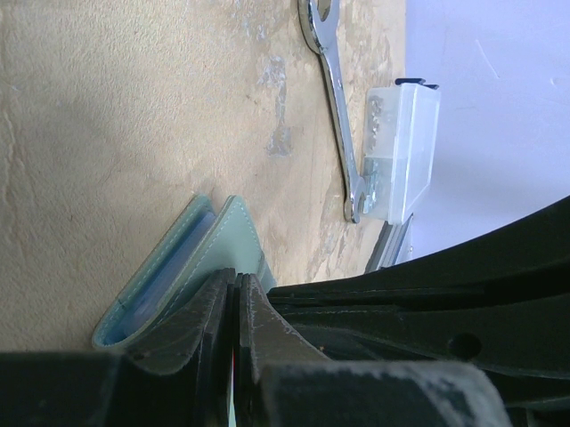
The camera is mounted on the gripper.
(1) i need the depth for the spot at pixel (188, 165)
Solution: That's 6.2 inches.
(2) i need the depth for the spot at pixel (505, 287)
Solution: That's 5.0 inches.
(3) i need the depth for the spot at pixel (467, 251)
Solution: That's 5.4 inches.
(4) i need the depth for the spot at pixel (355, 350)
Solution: That's 5.9 inches.
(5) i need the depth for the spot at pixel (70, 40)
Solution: That's 4.1 inches.
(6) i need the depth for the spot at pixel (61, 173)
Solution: That's 4.2 inches.
